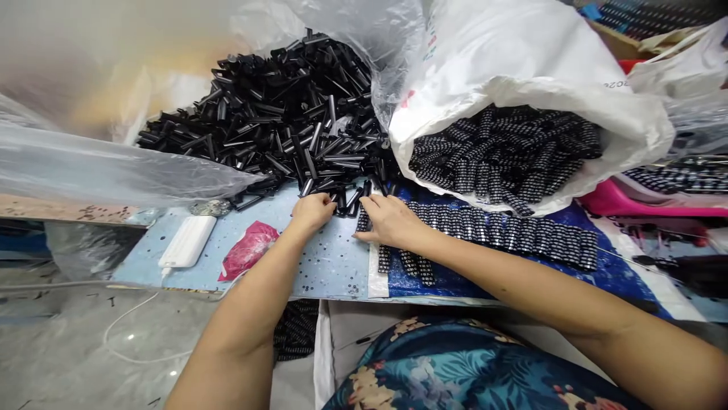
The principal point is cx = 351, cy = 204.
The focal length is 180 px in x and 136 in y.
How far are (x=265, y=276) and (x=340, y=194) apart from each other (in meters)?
0.267

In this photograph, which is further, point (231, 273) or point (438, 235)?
point (231, 273)

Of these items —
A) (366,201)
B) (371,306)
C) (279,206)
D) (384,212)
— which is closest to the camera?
(384,212)

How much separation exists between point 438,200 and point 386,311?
0.336 metres

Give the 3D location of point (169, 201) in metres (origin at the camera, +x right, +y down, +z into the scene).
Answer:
(-0.431, -0.009, 0.419)

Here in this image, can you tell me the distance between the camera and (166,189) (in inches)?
16.12

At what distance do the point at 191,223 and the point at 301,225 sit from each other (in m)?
0.309

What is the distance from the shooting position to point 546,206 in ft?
1.182

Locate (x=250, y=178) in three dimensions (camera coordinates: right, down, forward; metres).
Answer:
(-0.253, -0.085, 0.443)

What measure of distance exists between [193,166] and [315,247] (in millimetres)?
338

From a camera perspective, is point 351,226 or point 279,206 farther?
point 279,206

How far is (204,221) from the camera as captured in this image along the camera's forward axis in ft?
1.399

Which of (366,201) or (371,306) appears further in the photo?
(371,306)

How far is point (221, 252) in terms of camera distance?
1.315 ft

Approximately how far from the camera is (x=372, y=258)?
13.63 inches

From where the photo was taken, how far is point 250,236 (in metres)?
0.355

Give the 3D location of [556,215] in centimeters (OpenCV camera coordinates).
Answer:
(42.9, 3.1, 37.0)

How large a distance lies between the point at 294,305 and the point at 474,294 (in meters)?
0.727

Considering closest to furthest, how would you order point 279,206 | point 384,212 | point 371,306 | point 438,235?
point 438,235, point 384,212, point 371,306, point 279,206

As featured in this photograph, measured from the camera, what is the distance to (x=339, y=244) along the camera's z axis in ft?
1.234

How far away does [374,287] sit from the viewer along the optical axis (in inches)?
12.52

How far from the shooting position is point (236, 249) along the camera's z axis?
34.7 cm

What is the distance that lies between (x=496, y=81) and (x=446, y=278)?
1.368 feet
